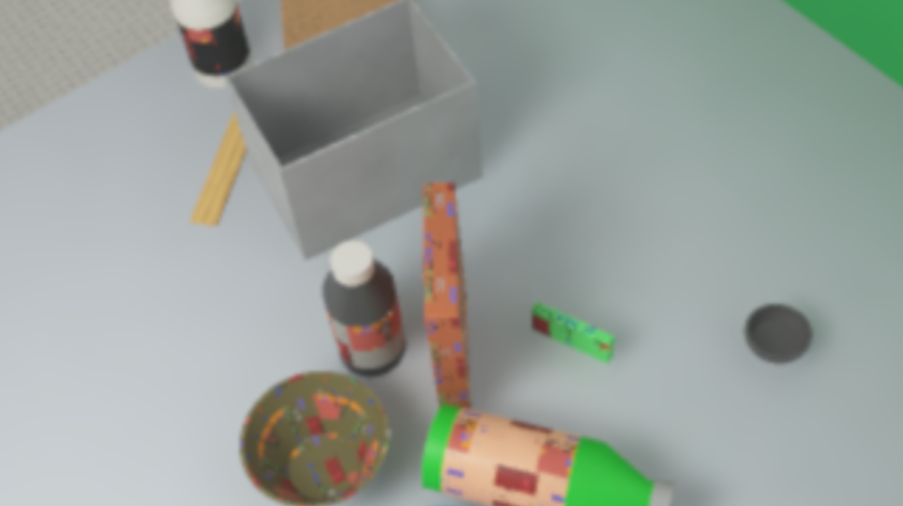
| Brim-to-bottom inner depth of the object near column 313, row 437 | 4.8 centimetres |
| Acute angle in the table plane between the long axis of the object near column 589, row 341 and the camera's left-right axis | 31° |
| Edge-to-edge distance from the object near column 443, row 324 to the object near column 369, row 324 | 2.6 centimetres |
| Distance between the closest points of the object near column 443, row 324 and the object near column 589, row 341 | 5.1 centimetres |
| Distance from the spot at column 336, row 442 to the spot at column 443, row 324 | 16.7 centimetres |
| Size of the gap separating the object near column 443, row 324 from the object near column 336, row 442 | 4.1 centimetres |
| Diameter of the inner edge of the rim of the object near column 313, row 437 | 10.3 centimetres |
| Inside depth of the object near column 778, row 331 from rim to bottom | 1.3 centimetres |
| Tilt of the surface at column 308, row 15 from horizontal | 0° |
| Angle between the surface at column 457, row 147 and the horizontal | 90° |
